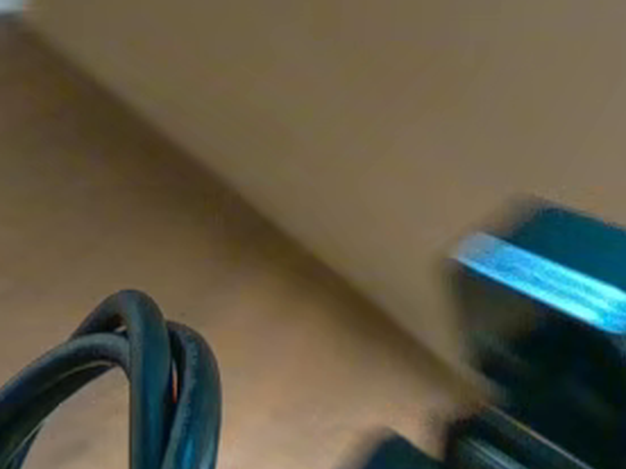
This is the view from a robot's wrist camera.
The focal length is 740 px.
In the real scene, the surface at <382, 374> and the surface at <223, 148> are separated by 12.5 in, point to point.
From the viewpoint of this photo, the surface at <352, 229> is 34.1 in away.
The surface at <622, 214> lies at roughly 31.0 in from the camera.
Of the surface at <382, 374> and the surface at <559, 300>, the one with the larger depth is the surface at <382, 374>.
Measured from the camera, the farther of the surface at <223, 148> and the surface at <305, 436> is the surface at <223, 148>.
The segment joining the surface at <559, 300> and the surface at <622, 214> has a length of 27.5 in.
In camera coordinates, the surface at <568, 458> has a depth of 6.5 in.
